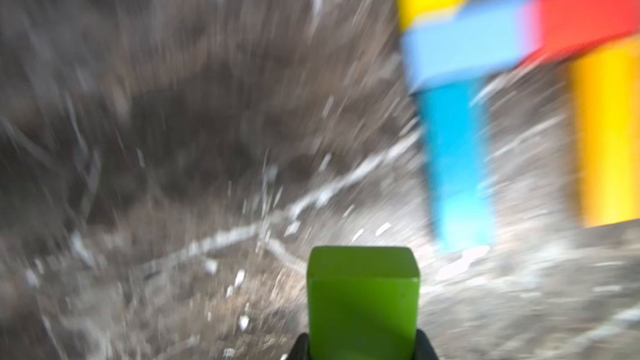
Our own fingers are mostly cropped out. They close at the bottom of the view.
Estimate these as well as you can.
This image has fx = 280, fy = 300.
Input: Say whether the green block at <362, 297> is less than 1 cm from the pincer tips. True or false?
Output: false
